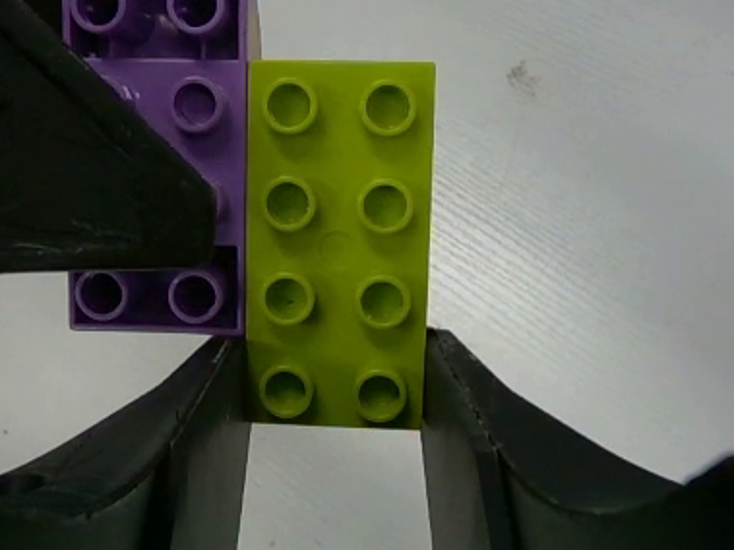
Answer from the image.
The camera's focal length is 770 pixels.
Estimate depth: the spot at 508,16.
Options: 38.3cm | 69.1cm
38.3cm
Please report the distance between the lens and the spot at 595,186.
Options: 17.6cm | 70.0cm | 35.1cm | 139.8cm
35.1cm
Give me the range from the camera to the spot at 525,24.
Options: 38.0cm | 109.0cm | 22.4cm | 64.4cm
38.0cm
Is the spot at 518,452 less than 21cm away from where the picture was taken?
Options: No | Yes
Yes
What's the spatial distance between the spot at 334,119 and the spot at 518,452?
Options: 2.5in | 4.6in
2.5in
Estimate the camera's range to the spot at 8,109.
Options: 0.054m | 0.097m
0.097m
